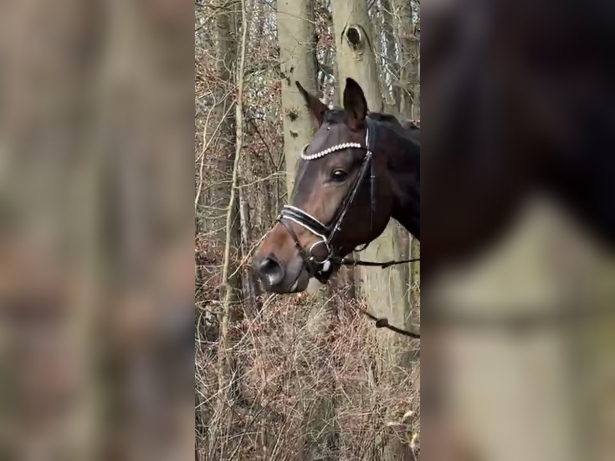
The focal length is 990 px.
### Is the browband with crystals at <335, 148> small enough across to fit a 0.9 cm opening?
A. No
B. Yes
A. No

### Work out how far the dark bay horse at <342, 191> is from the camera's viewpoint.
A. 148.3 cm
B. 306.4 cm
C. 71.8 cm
B. 306.4 cm

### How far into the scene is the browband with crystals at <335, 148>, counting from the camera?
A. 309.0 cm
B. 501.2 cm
A. 309.0 cm

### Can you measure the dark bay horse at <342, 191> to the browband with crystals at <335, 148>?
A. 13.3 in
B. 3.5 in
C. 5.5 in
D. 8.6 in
C. 5.5 in

